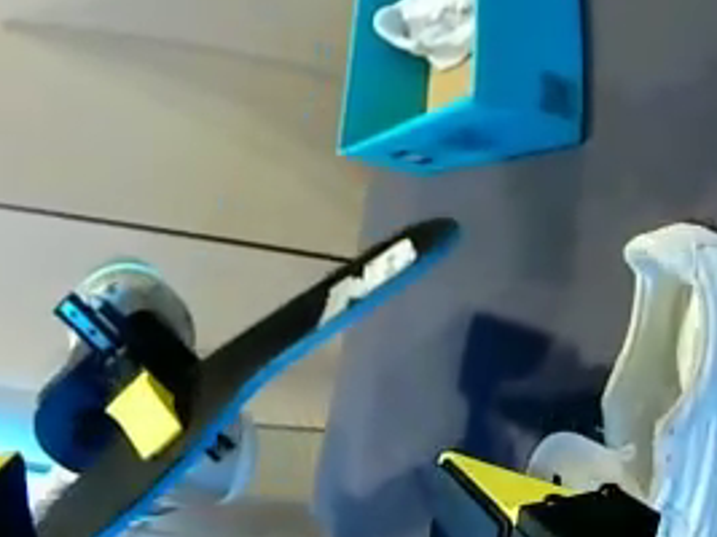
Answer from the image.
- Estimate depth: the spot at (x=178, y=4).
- 179.7 centimetres
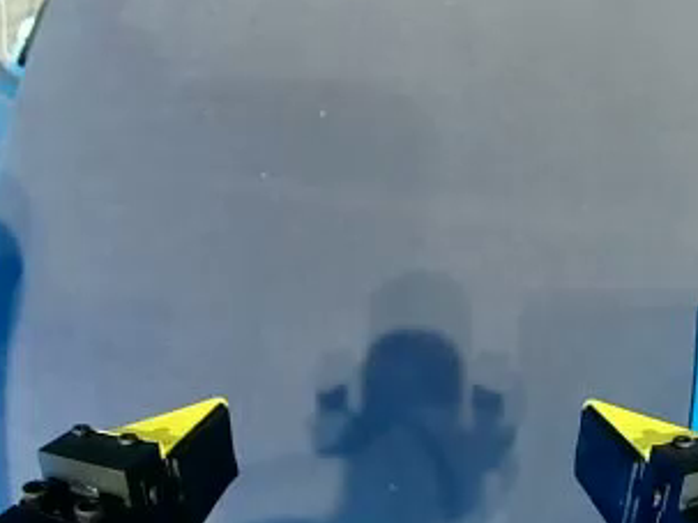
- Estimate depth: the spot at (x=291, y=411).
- 33.5 centimetres
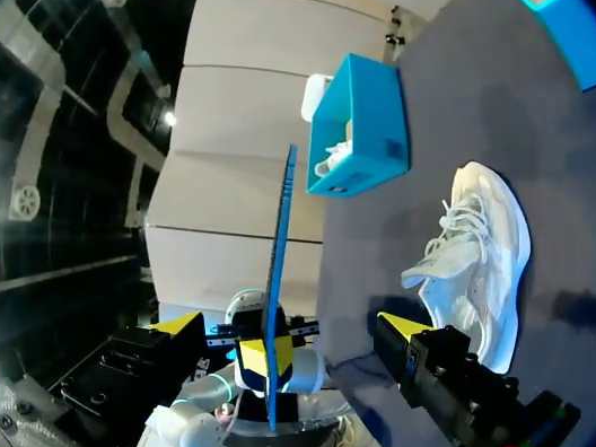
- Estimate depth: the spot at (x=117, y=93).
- 294.9 centimetres
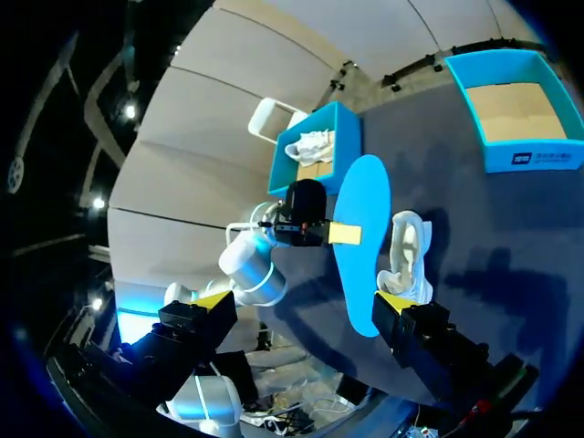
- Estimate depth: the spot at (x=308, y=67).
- 171.3 centimetres
